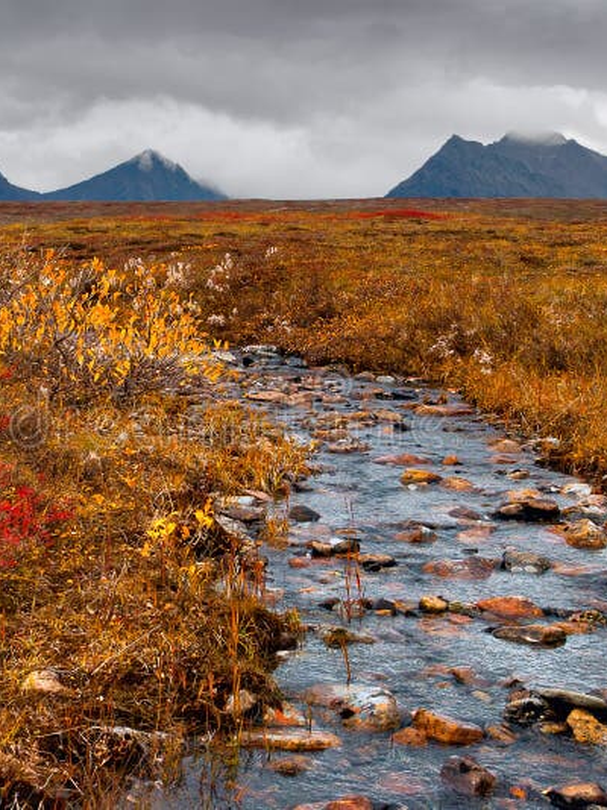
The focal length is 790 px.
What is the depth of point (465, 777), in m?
4.633
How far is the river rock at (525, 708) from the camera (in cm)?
534.0
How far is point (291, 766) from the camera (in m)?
4.777
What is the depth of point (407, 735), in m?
5.059
